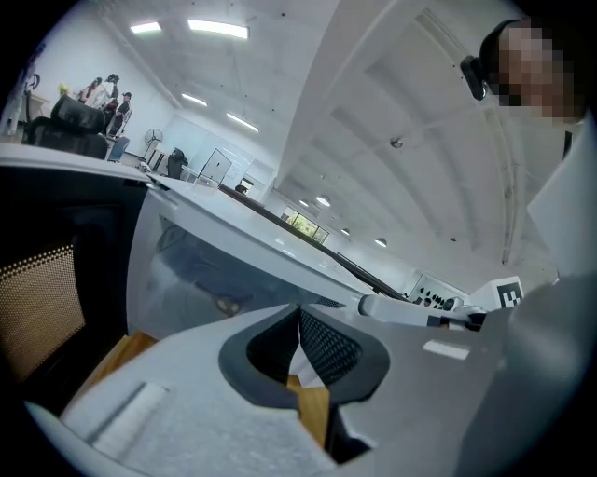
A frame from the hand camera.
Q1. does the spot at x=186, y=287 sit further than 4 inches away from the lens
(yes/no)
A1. Yes.

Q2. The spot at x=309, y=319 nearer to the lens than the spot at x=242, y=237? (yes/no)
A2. Yes.

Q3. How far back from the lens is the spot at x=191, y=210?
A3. Approximately 4.7 inches.

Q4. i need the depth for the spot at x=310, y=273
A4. Approximately 6.8 inches.

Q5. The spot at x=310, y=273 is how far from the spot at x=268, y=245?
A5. Approximately 2.5 inches.

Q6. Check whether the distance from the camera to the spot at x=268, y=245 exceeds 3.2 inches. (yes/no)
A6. Yes.

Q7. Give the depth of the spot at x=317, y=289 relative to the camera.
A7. Approximately 7.2 inches.

